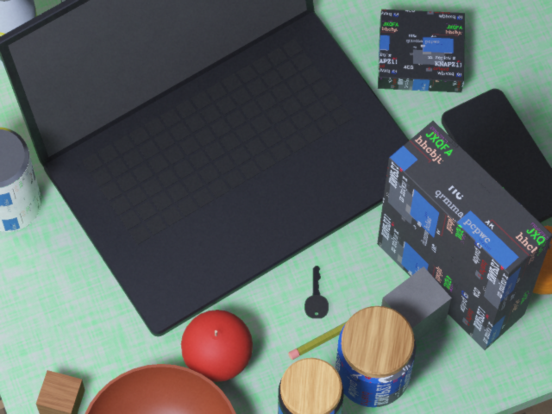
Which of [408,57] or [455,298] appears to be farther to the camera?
[408,57]

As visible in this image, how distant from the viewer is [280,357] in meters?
2.01

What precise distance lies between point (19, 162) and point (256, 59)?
30.6 centimetres

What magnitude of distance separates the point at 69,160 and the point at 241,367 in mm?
296

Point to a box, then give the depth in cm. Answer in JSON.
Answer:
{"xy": [461, 233], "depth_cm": 183.7}

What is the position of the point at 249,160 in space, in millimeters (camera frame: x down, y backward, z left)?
(-48, -2078, 27)

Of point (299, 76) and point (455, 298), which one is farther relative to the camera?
point (299, 76)

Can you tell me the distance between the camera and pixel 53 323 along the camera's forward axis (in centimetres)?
202.1

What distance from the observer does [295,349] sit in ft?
6.57

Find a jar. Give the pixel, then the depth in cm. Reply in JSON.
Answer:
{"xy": [375, 356], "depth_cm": 190.0}

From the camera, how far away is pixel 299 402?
1.85 m

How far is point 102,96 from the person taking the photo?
2.05 m

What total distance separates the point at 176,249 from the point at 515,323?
1.152 ft

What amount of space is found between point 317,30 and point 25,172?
14.68 inches

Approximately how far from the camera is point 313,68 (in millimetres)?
2119

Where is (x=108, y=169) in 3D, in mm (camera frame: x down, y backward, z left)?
(-39, -2074, 174)

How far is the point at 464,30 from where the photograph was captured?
2121 millimetres

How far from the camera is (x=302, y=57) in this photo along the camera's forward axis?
2.12m
